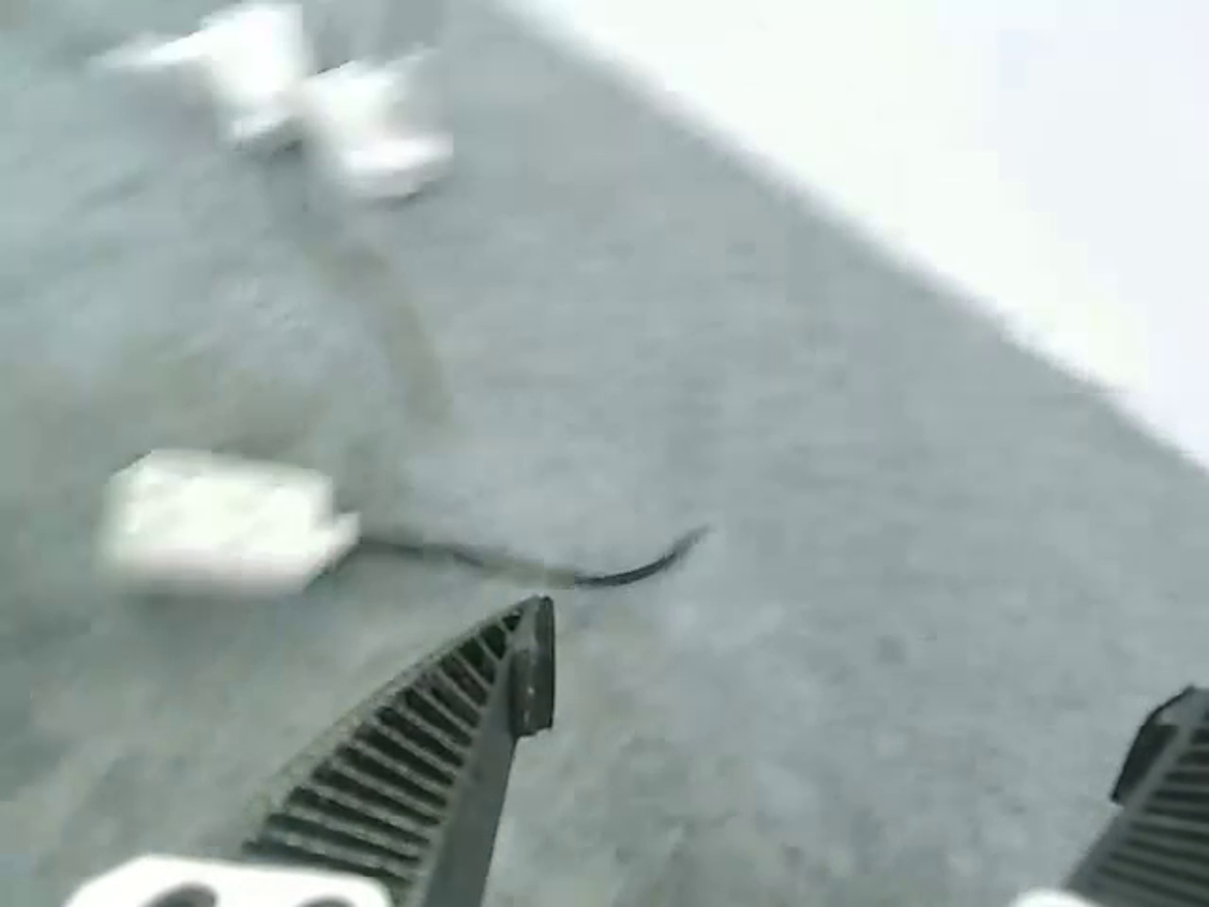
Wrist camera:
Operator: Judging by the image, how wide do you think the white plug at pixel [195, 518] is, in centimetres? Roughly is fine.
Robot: Roughly 4 centimetres.
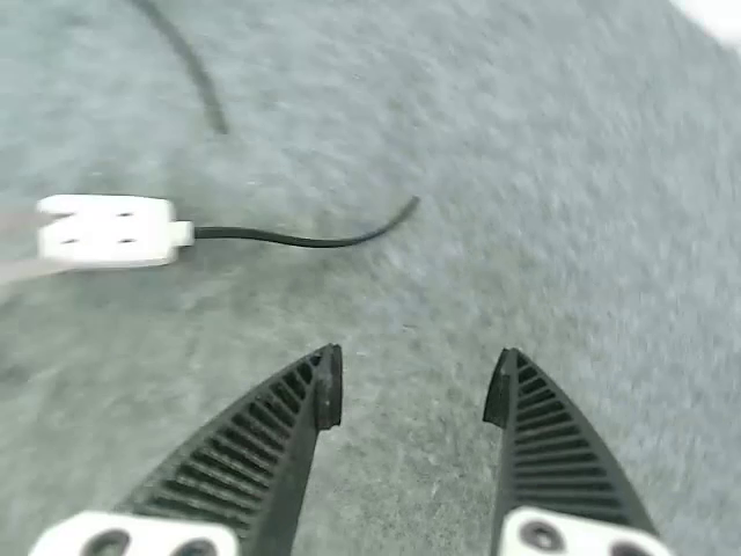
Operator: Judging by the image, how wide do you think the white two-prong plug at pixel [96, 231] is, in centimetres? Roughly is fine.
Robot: Roughly 3 centimetres.
